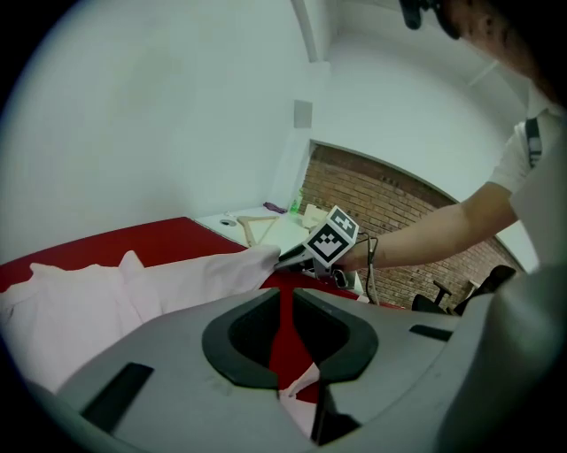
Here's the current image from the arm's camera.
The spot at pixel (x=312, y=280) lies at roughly 0.319 m from the camera.
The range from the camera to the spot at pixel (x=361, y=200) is 1.112 m.
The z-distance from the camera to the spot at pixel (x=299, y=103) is 0.800 m.
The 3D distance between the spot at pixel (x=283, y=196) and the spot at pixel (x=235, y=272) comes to 0.894 m.
